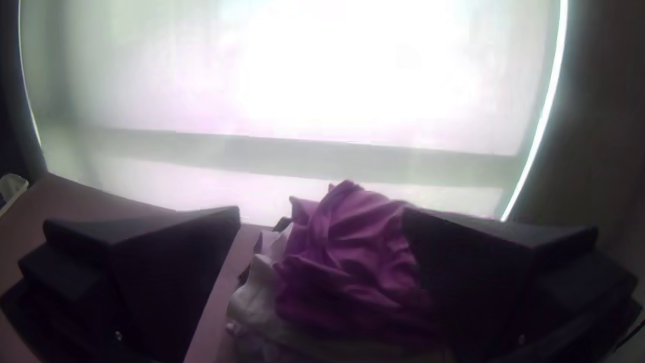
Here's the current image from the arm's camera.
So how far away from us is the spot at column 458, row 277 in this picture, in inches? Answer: 2.7 inches.
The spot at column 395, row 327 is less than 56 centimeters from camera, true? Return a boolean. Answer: True
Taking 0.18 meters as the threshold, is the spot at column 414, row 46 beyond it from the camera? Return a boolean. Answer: True
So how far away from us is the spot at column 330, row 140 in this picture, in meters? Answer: 0.532 meters.
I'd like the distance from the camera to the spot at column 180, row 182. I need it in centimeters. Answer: 62.9 centimeters.
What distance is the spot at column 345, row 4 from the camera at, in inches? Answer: 15.0 inches.
